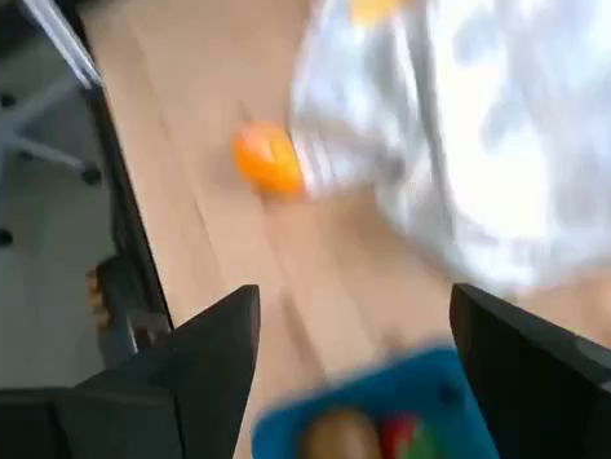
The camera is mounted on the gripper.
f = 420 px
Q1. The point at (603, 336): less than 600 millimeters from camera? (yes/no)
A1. Yes

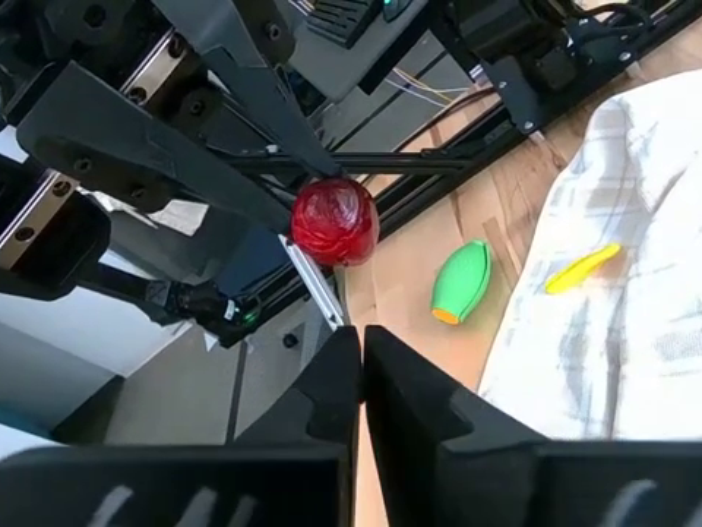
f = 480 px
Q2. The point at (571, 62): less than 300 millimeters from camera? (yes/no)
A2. No

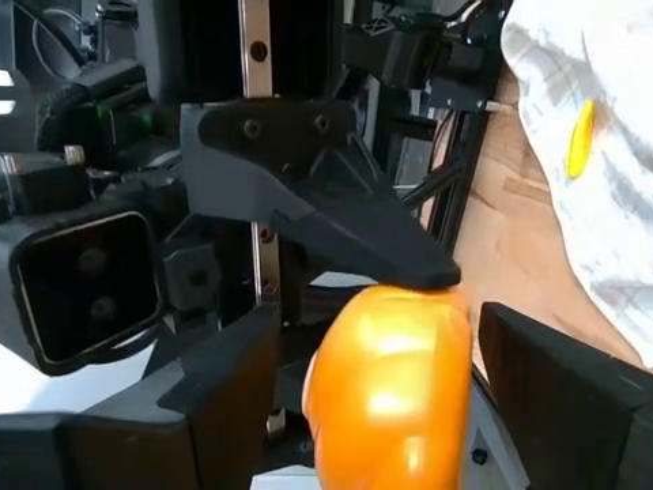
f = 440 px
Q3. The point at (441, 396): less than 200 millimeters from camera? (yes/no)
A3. Yes

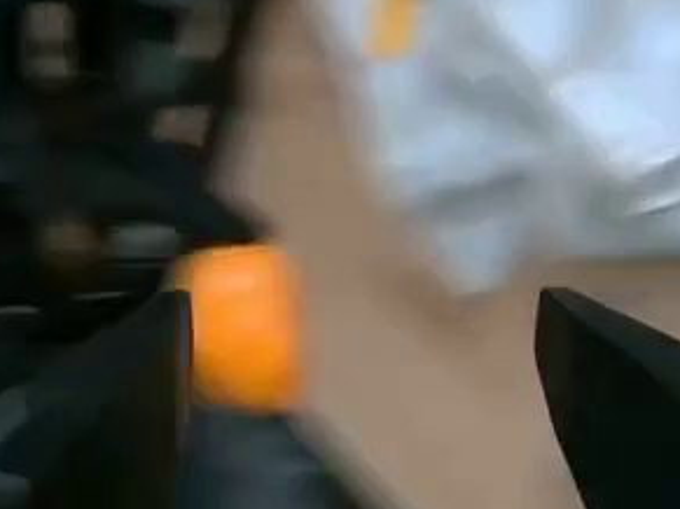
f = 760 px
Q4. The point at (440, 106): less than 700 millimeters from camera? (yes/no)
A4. Yes

